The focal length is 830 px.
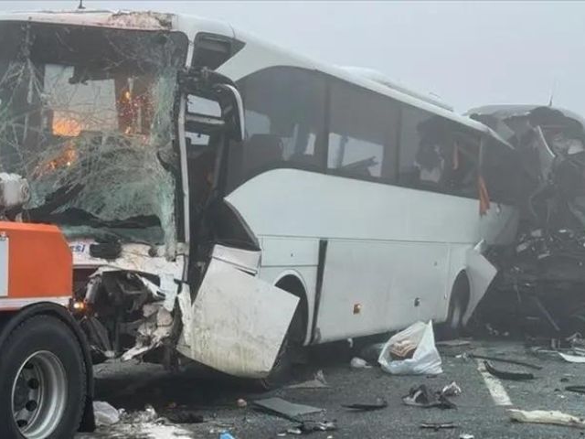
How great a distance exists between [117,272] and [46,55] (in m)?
2.07

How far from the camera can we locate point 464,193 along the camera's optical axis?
14308 millimetres

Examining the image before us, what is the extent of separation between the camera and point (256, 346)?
795 cm

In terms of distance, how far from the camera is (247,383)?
8990mm

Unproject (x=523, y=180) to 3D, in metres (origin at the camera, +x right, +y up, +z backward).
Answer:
(4.26, 0.72, -15.24)

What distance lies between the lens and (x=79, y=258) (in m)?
6.78

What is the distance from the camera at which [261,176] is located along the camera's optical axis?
837 cm

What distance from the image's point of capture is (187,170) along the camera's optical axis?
723cm

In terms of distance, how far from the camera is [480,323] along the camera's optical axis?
15246 mm

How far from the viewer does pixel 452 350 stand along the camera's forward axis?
41.9 feet

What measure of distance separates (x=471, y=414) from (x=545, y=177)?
8038 millimetres

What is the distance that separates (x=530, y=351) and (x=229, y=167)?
714 centimetres

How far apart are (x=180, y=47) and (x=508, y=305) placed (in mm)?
9297

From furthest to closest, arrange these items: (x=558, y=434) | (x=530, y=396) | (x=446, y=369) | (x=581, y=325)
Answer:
(x=581, y=325)
(x=446, y=369)
(x=530, y=396)
(x=558, y=434)

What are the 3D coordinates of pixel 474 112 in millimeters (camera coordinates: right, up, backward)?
(3620, 2115, -16437)

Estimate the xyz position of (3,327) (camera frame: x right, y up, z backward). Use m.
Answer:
(-1.80, -0.67, -5.24)

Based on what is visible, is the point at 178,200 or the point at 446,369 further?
the point at 446,369

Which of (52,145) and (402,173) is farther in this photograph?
(402,173)

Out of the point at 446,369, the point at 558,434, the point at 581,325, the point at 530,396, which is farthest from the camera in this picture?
the point at 581,325

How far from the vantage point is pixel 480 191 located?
49.1 ft

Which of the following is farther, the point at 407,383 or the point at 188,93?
the point at 407,383

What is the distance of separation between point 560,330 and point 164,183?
9.24 metres

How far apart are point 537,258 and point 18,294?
10.8 metres
